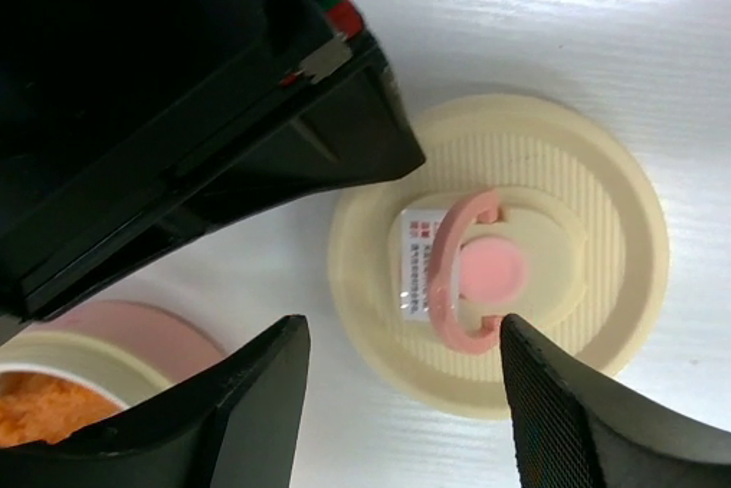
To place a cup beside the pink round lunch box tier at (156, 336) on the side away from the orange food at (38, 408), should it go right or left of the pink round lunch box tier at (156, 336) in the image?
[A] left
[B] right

B

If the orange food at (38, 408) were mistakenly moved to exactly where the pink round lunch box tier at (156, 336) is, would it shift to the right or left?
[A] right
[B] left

A

